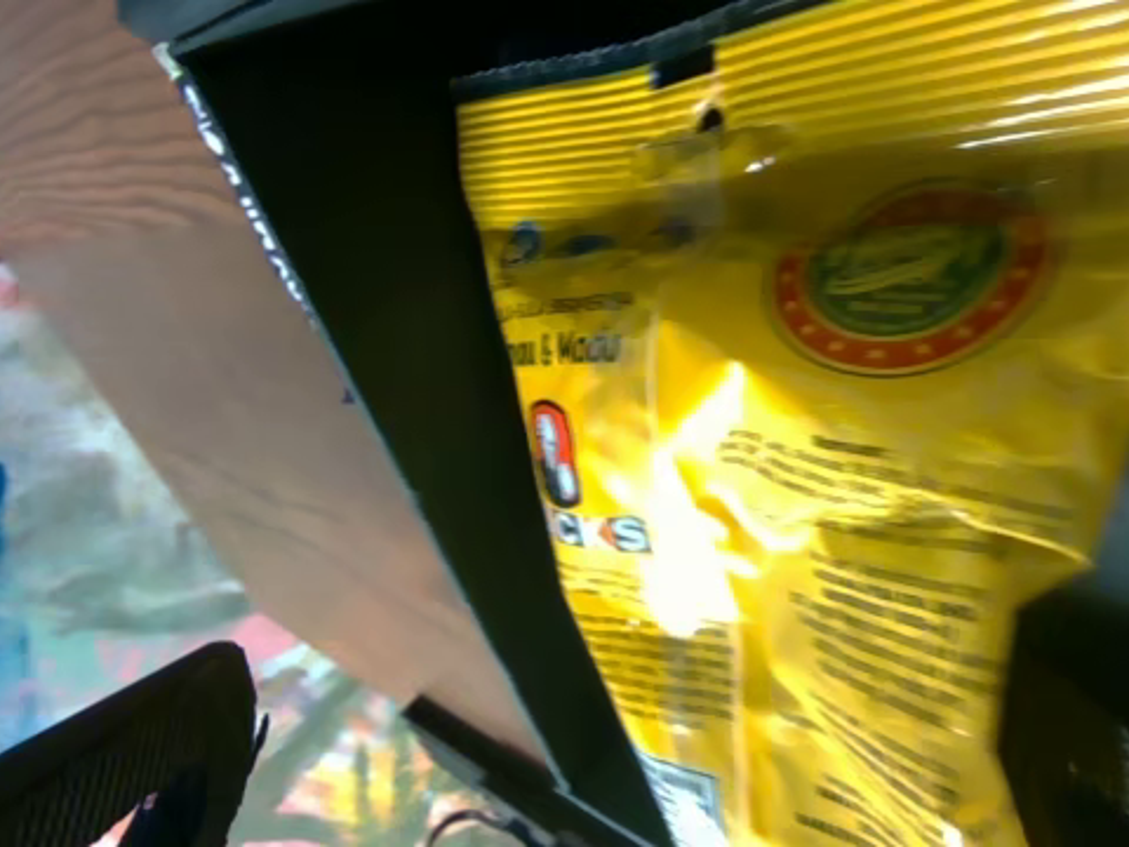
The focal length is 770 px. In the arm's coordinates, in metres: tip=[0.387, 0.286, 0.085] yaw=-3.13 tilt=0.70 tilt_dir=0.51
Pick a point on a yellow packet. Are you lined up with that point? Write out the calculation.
Yellow packet: pixel (847, 245)
Spot straight below the gripper: (694, 596)
Offset right in the picture ~ 0.003 m
Offset up in the picture ~ 0.046 m
Picture right, in the arm's axes = (cos(yaw), sin(yaw)) = (cos(-3.13), sin(-3.13)) = (-1.000, -0.012)
Picture up, in the arm's axes = (-sin(yaw), cos(yaw)) = (0.012, -1.000)
Move = offset right * picture right + offset up * picture up = 0.003 * (-1.000, -0.012) + 0.046 * (0.012, -1.000) = (-0.002, -0.046) m
Target = tip + move = (0.387, 0.286) + (-0.002, -0.046) = (0.385, 0.240) m
Distance to move = sqrt((-0.002)**2 + (-0.046)**2) = 0.046 m
Lined up (within 0.02 m)? 0.046 >= 0.02, so no
